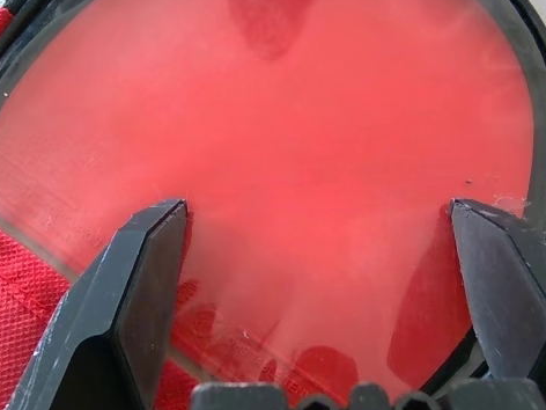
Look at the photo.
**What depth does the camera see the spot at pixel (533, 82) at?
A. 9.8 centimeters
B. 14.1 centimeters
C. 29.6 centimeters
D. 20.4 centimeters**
B. 14.1 centimeters

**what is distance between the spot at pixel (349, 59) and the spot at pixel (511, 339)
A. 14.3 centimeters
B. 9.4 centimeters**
B. 9.4 centimeters

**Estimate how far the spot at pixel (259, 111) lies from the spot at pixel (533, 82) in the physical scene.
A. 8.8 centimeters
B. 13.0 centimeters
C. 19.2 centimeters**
A. 8.8 centimeters

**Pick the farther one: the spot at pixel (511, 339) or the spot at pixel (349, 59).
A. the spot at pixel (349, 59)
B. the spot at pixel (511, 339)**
A. the spot at pixel (349, 59)

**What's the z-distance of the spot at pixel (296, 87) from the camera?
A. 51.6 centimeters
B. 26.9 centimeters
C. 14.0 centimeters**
C. 14.0 centimeters

